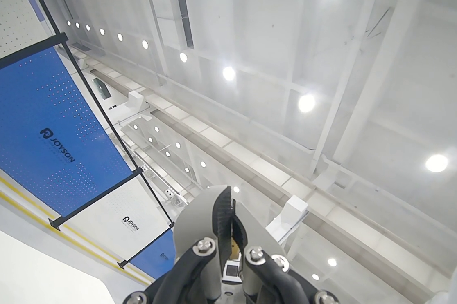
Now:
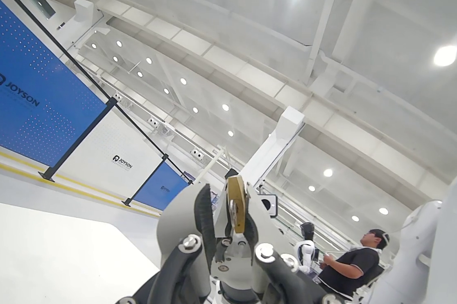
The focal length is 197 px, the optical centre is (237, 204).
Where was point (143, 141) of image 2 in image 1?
[156, 208]
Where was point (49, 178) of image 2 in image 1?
[56, 227]
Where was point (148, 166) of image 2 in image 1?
[154, 231]
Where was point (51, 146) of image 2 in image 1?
[70, 197]
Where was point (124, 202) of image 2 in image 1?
[119, 263]
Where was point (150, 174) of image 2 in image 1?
[153, 239]
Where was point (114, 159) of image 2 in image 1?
[124, 219]
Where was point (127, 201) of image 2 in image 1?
[123, 263]
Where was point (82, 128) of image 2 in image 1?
[104, 188]
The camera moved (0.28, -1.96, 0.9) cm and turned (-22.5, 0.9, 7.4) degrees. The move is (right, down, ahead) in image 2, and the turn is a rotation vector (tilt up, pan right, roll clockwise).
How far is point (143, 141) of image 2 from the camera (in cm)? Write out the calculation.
Match in image 1: (156, 208)
Lens distortion: small
Without the rotation = (156, 208) rotated by (22.5, -0.9, -7.4) degrees = (143, 139)
Parallax in y = 139 − 141 = -2 px, too small to triangulate
Depth ≈ 283.9 cm
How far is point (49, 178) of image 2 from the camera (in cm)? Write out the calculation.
Match in image 1: (56, 227)
Lens distortion: too large to triangulate
Depth ≈ 201.0 cm
